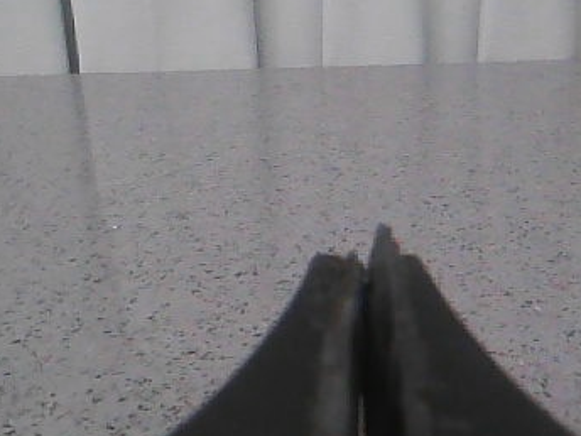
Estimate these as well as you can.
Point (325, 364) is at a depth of 89 mm.
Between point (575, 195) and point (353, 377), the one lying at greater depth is point (575, 195).
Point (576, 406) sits 269 mm from the camera.
